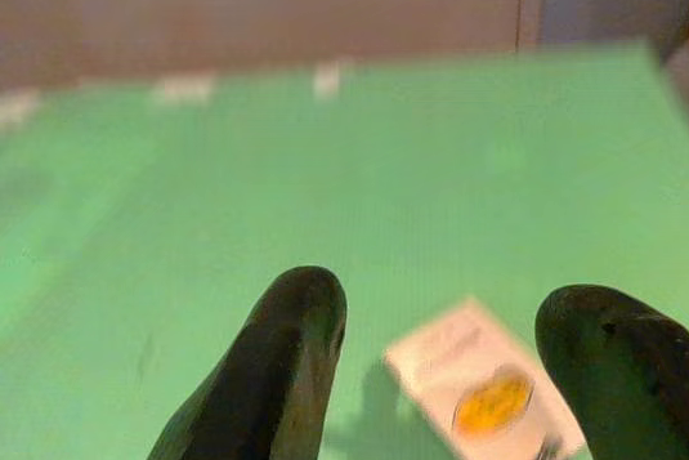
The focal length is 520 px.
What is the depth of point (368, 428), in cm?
20.3
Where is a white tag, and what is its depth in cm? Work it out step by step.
Location: (481, 389)
Edges: (430, 324), (535, 455)
Span in pixels = sqrt((535 - 430)^2 + (455 - 324)^2) = 168 px
Real span: about 6.9 cm
Distance = focal length * real span / span in pixels = 520 * 6.9 / 168 = 21.4 cm
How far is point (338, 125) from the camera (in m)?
0.356
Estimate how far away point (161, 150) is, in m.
0.350
